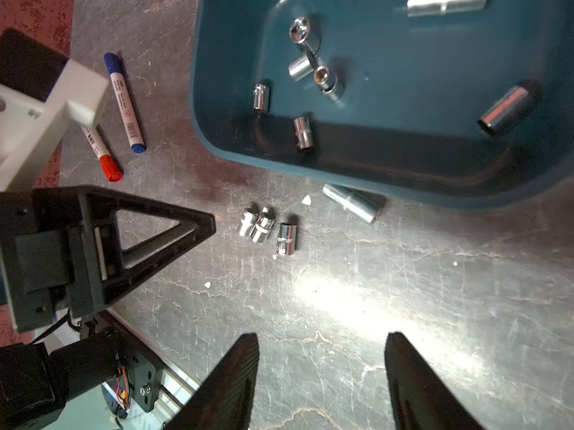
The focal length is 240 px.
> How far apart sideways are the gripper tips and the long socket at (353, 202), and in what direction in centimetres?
Right by 2.7 cm.
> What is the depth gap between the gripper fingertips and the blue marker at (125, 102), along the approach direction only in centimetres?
About 28.9 cm.
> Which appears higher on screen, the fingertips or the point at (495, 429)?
The fingertips.
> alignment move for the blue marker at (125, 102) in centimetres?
Left by 26.3 cm and up by 6.5 cm.
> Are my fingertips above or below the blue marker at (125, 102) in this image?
Below.
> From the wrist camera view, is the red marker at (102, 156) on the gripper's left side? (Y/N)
Y.
